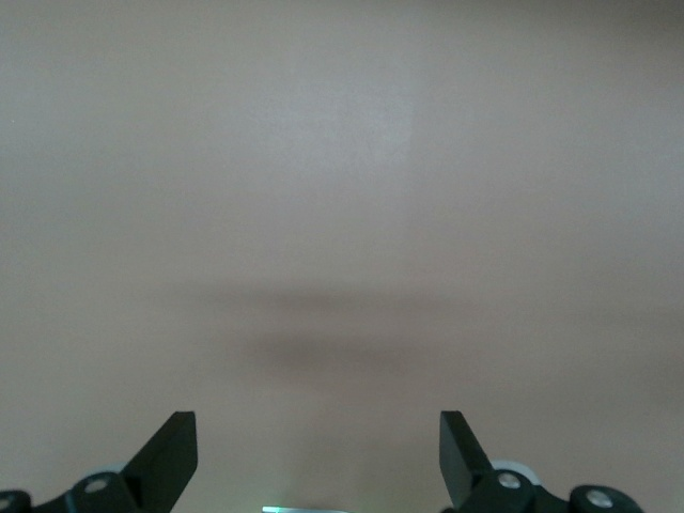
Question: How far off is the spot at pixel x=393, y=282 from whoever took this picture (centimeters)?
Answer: 63.0cm

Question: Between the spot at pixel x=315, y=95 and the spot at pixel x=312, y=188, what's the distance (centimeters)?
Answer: 13.1cm

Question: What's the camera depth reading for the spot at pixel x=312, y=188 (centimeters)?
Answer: 60.7cm

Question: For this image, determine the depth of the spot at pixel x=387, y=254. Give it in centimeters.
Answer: 62.3cm

